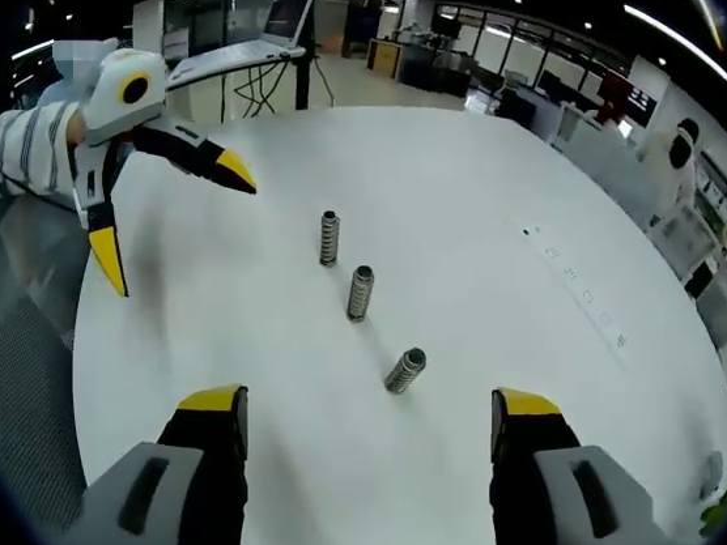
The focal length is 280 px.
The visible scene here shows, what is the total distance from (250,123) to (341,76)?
4469 millimetres

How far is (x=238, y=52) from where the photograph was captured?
0.407 meters

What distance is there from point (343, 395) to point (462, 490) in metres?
0.119

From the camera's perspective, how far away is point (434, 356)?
0.218 meters

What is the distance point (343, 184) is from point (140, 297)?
28.0cm

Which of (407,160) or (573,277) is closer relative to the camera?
(573,277)

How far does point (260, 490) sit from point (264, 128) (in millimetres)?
545

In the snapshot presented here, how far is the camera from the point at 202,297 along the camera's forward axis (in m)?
0.221

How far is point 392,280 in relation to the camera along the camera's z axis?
264 millimetres

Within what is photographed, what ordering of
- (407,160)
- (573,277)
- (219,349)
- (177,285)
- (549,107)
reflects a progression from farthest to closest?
(549,107)
(407,160)
(573,277)
(177,285)
(219,349)

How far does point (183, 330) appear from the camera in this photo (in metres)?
0.198

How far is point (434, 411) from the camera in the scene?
7.41 inches

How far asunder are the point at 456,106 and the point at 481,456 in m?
4.520

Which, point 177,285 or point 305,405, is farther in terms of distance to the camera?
point 177,285

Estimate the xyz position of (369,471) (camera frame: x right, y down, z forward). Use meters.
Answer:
(0.004, 0.136, 0.154)

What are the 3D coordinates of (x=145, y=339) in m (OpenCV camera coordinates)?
(-0.192, 0.059, 0.184)

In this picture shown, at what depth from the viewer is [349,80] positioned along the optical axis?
3.641 meters

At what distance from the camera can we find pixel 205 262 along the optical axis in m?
0.246

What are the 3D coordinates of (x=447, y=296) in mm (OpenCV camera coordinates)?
(82, 23, 260)

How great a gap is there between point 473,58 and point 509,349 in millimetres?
5869

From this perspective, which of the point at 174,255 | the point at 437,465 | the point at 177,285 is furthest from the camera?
the point at 174,255

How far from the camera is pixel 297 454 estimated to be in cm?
15.6

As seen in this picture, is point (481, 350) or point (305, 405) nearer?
point (305, 405)
